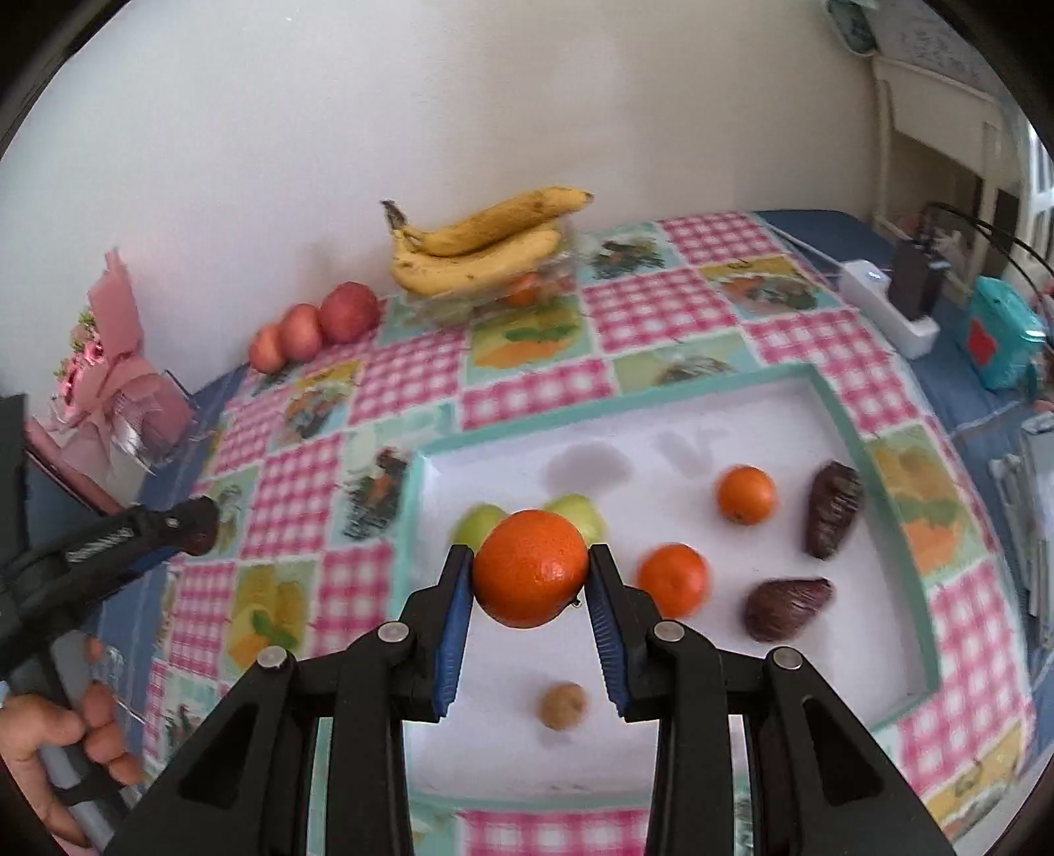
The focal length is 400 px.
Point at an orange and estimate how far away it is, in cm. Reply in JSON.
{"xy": [532, 565], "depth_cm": 10.3}
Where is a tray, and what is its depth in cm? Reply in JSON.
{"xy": [649, 455], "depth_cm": 25.6}
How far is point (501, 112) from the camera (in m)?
0.339
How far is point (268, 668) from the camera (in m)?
0.057
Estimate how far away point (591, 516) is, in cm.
20.9
